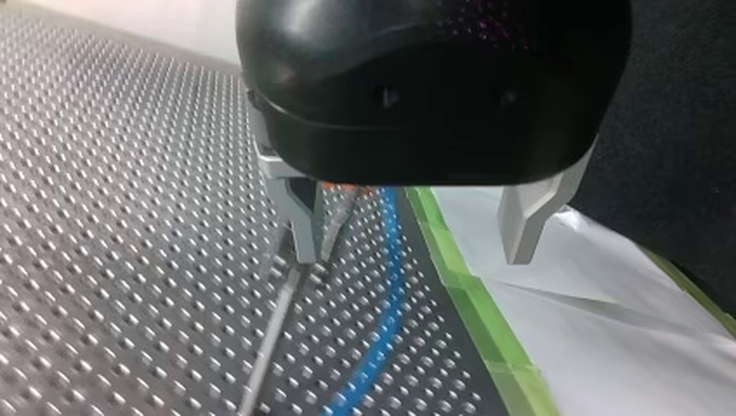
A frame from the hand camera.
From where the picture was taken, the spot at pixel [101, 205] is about 41.9 cm away.
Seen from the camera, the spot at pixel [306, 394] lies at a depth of 33.8 cm.
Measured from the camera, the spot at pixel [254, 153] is 58.9 cm away.
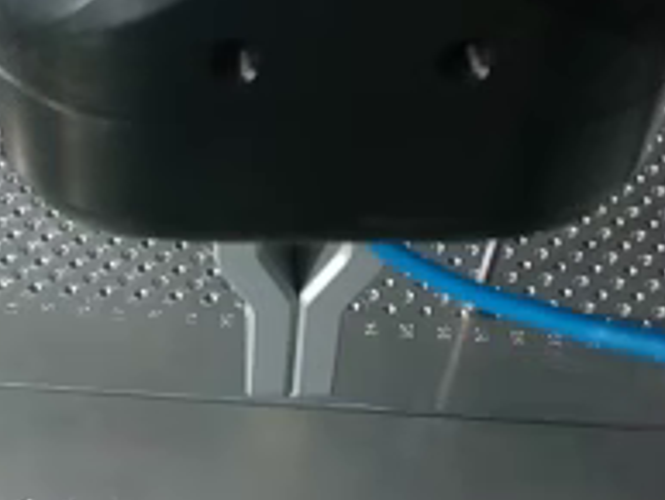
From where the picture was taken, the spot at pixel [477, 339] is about 58.4 cm away.
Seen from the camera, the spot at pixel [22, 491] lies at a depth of 48.4 cm.
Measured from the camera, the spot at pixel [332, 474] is 51.2 cm away.
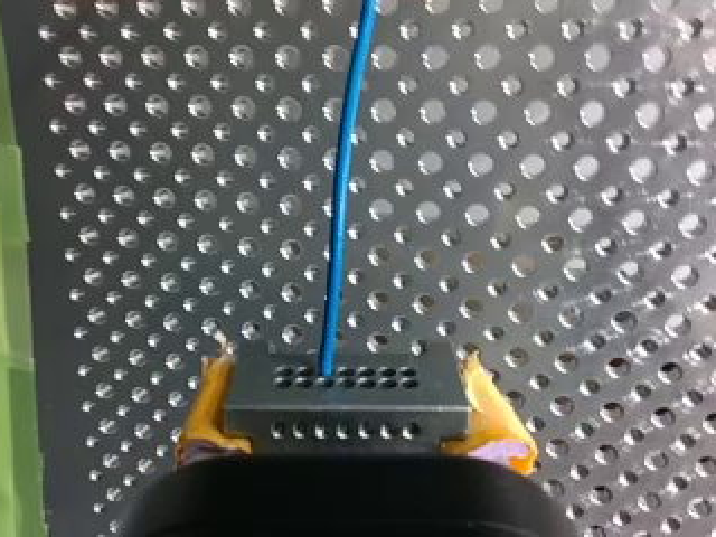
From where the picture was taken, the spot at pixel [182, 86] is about 29.4 cm away.
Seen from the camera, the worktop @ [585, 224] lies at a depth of 27.2 cm.
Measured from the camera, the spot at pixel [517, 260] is 28.3 cm away.
